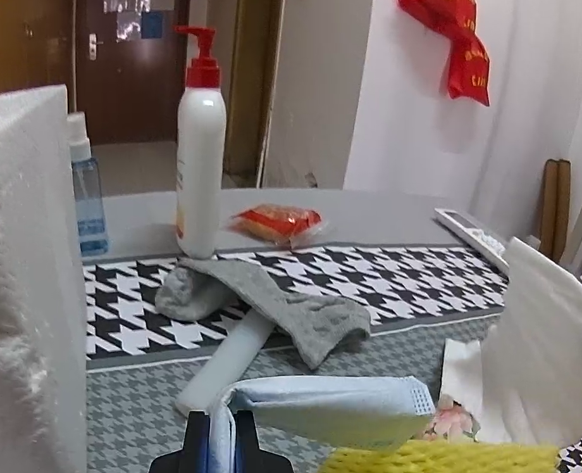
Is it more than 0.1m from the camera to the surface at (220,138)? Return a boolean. True
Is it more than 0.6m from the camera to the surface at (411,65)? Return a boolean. True
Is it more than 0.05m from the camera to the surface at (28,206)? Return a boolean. True
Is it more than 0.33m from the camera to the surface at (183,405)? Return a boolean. False
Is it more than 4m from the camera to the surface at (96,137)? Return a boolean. False
